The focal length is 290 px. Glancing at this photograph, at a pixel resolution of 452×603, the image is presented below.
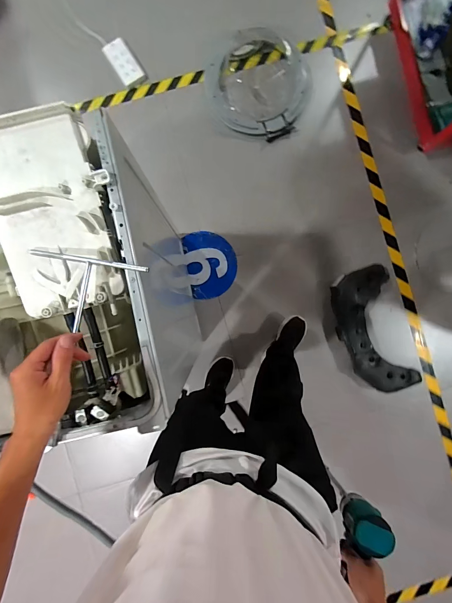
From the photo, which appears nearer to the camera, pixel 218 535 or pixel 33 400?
pixel 218 535

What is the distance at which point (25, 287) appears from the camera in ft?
1.494

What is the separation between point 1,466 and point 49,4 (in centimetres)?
172.1

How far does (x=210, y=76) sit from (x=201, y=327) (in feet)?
3.389

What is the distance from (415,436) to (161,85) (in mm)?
1871

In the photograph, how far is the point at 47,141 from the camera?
0.435 metres

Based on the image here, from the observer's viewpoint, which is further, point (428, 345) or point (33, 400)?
point (428, 345)

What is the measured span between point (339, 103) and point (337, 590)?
153.0 centimetres

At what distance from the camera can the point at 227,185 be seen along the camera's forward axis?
4.087 feet

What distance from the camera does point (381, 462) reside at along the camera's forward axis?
4.331 feet

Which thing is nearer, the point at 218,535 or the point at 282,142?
the point at 218,535

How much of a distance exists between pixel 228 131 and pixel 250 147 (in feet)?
0.377

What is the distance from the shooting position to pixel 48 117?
432mm

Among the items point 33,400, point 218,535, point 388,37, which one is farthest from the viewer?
point 388,37

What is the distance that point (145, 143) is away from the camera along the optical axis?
1.167 metres

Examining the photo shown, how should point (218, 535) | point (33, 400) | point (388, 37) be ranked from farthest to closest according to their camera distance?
point (388, 37), point (33, 400), point (218, 535)

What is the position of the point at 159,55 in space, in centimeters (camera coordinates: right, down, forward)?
(-32.4, -118.8, 140.6)

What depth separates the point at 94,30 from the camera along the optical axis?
126.1cm

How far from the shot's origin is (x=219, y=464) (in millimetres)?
431

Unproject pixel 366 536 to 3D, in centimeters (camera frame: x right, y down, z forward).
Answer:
(22.1, 37.1, 45.9)

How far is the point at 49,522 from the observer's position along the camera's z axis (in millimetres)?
1095

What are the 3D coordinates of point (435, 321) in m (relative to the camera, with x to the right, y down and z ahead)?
(0.888, 0.086, 1.233)

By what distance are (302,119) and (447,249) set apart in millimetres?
851
